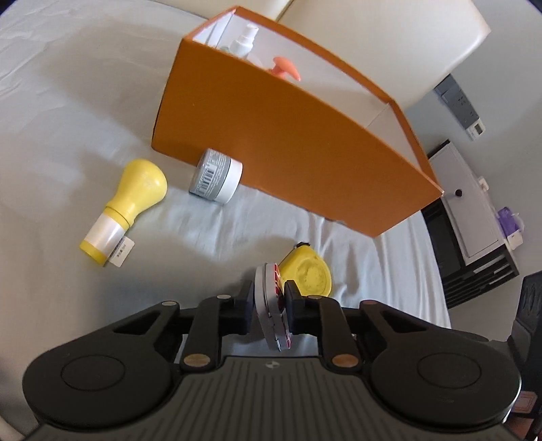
more distant: the orange box at (288, 149) or the flat red-and-white tin at (273, 305): orange box
the point at (357, 219) or the tape measure at (307, 273) in front: tape measure at (307, 273)
nearer to lens (the yellow bulb-shaped bottle at (127, 207) / the white spray bottle at (242, 42)): yellow bulb-shaped bottle
the grey-and-white jar at (217, 176) z-depth (cm): 19.9
camera depth of the point at (163, 69) (cm): 27.8
estimated depth of the point at (467, 262) (cm): 59.9
